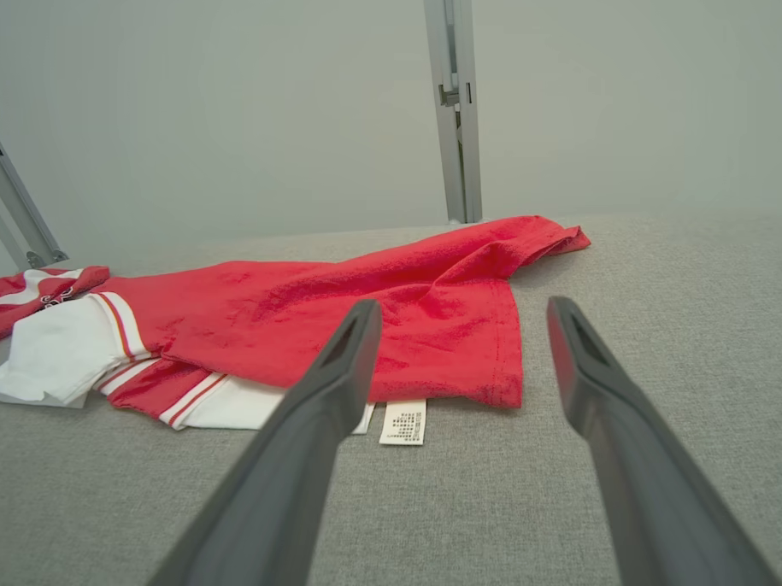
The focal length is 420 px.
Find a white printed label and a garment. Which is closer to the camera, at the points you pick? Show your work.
White printed label: at (404, 413), depth ≈ 26.2 cm
Garment: at (233, 319), depth ≈ 31.9 cm
Depths: 26.2 < 31.9
Closer to the camera: white printed label
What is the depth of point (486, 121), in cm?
78.7
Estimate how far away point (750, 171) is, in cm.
77.3
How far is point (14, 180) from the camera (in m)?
0.911
